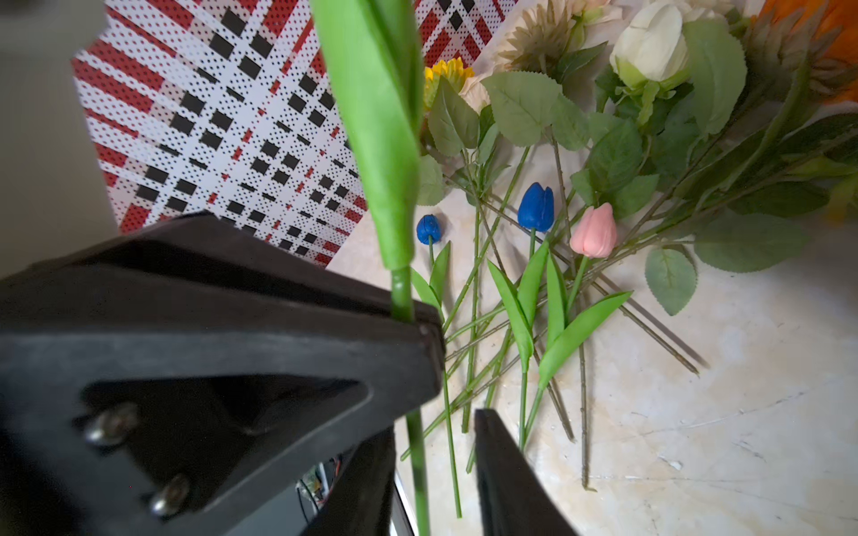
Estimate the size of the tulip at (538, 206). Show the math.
Actual size ≈ 4.1 cm
Endpoints: (531, 229), (545, 188)
Apparent size = √((545 − 531)² + (229 − 188)²) = 43 px
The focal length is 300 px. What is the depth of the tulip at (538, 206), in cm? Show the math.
Distance = focal length × actual size ÷ apparent size = 300 × 4.1 ÷ 43 = 28.6 cm
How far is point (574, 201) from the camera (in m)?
0.323
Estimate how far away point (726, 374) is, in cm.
21.9
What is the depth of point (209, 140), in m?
0.424
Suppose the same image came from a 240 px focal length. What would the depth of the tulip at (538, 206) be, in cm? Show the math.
Distance = focal length × actual size ÷ apparent size = 240 × 4.1 ÷ 43 = 22.9 cm
